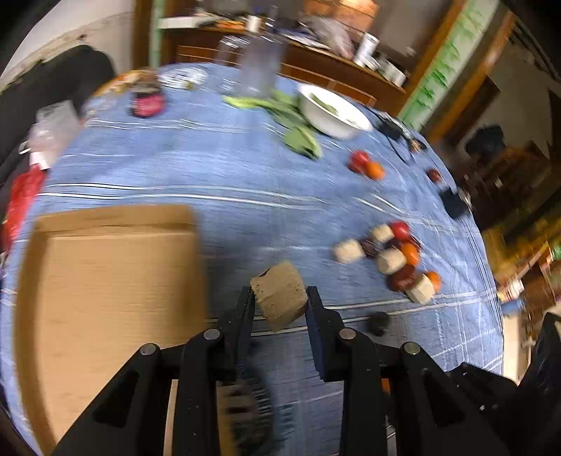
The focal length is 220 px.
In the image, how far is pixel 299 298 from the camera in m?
0.11

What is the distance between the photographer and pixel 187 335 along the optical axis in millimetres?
156

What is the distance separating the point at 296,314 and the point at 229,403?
4.52 inches

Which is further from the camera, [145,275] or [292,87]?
[292,87]

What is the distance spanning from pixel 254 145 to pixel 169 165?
12.5 cm

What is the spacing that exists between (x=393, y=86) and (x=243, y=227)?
93.5 cm

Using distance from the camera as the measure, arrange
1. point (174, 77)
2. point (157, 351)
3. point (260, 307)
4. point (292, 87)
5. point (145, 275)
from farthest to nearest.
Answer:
point (292, 87) → point (174, 77) → point (145, 275) → point (260, 307) → point (157, 351)

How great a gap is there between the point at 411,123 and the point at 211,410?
4.345ft

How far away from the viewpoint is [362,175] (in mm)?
334

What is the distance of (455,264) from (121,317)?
0.50m

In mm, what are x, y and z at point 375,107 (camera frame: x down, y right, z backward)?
(-588, 439, -786)

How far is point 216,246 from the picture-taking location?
0.683 feet

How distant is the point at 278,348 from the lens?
0.17 metres

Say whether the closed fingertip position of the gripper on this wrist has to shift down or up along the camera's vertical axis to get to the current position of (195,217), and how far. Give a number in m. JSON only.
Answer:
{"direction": "up", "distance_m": 0.052}

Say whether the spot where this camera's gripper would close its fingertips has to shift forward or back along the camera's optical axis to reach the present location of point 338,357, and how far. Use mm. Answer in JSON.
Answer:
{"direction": "back", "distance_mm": 61}

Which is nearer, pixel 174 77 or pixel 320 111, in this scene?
pixel 320 111

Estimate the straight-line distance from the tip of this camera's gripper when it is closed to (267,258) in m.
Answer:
0.09

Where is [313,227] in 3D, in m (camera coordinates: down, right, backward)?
(-0.011, 0.040, -0.250)

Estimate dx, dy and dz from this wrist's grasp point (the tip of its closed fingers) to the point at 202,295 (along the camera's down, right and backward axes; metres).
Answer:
(0.009, -0.057, -0.020)

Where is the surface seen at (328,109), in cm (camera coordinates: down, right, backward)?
(-23.8, 9.2, -34.7)

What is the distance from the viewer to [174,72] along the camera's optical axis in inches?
14.75

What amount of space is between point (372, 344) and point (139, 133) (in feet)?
1.23

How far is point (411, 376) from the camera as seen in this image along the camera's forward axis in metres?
0.05

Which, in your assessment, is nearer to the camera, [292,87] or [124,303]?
[124,303]

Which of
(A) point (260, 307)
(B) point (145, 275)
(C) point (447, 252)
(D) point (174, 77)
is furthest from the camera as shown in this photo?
(D) point (174, 77)

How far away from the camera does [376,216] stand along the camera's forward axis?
0.29 m

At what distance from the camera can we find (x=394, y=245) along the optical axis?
25.9 centimetres
